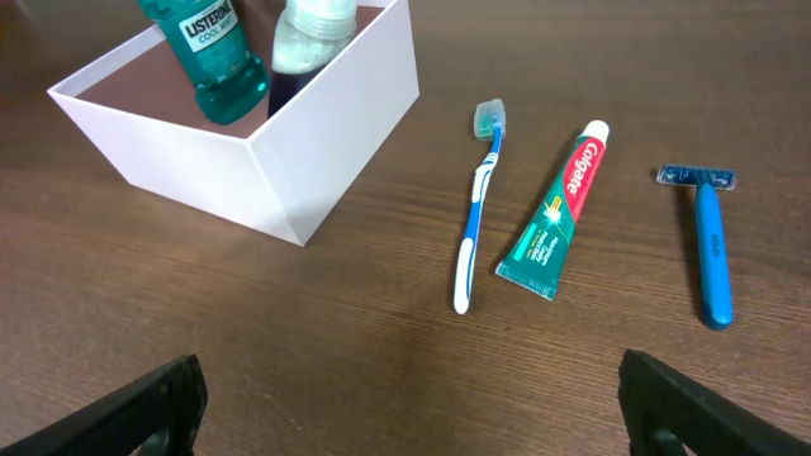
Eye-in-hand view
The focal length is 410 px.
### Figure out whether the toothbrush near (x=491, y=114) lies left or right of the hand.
I'm going with right.

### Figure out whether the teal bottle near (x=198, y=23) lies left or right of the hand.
I'm going with left.

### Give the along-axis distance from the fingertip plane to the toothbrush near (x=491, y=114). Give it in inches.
Around 10.3 in to go.

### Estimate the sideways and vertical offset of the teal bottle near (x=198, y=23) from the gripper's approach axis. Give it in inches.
Move the gripper 6.5 in to the left and 3.3 in up.

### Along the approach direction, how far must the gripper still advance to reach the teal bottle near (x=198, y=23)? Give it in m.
About 0.294 m, forward only.

